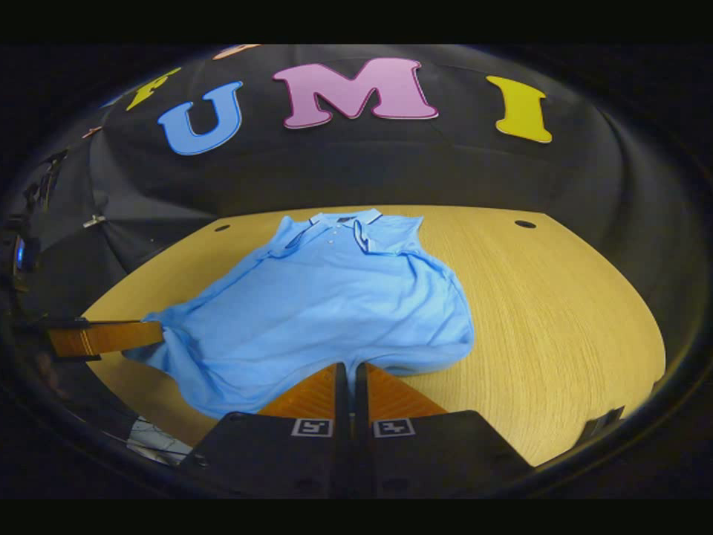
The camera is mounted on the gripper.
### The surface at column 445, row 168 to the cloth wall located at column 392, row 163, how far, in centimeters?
approx. 14.8 cm

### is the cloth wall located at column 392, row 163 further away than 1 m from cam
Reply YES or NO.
NO

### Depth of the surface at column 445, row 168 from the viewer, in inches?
approx. 20.6 in

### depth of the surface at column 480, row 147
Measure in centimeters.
approx. 43.7 cm

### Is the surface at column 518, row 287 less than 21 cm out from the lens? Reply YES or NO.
NO

